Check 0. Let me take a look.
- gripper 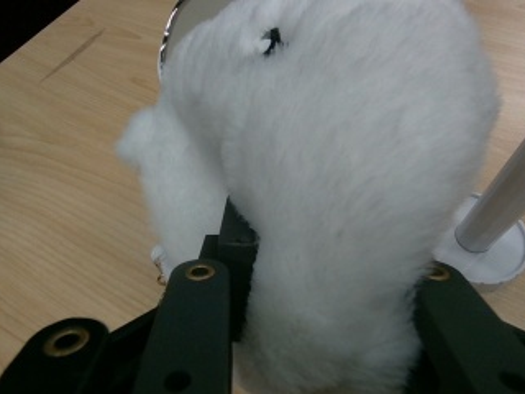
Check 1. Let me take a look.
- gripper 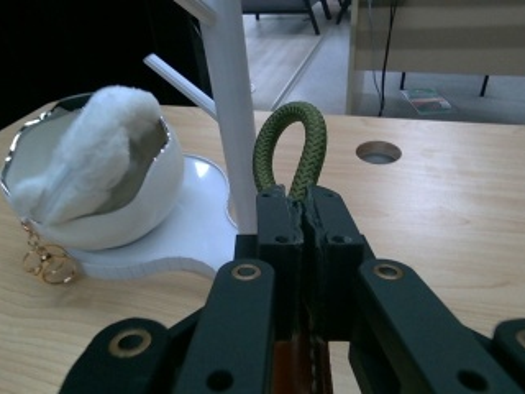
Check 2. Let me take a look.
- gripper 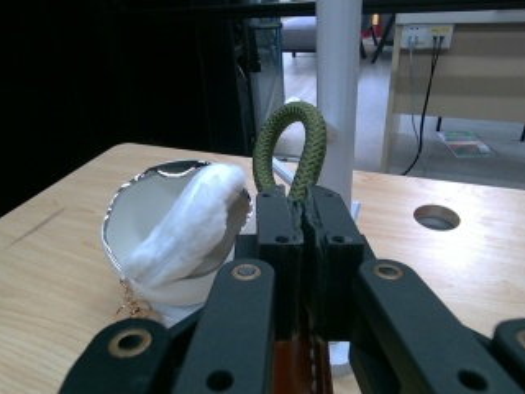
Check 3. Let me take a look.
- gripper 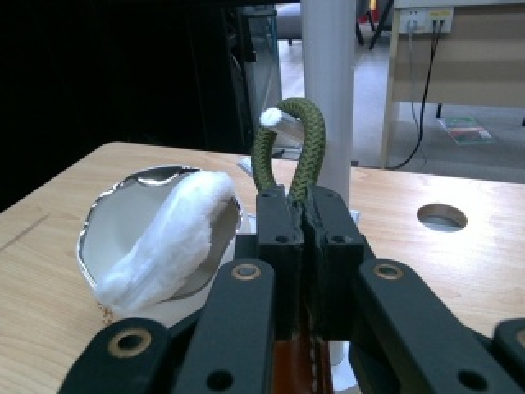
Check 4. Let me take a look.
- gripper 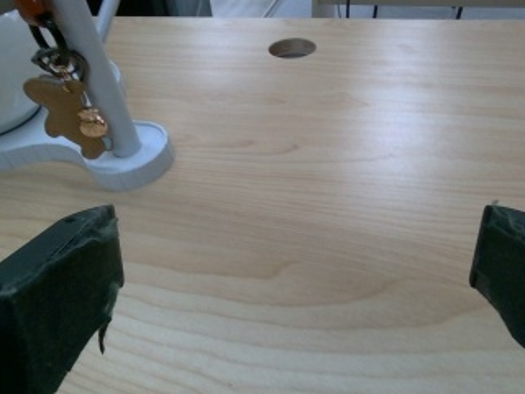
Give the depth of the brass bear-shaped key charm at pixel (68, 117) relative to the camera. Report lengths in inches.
8.0 in

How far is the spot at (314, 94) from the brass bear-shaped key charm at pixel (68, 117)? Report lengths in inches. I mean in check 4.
7.4 in

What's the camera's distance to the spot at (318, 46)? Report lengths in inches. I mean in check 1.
106.6 in

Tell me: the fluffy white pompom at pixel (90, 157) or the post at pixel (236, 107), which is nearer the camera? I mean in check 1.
the post

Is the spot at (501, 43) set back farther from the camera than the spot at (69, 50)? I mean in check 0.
no

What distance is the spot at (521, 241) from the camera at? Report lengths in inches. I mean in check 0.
7.8 in

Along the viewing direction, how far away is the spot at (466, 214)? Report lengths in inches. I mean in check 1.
12.2 in

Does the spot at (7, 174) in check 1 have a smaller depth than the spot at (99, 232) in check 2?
yes

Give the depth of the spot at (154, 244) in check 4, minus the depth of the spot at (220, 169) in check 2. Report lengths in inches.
-2.3 in

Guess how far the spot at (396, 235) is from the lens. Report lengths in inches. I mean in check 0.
2.5 in

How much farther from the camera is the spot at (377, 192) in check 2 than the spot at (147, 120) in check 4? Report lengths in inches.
6.5 in

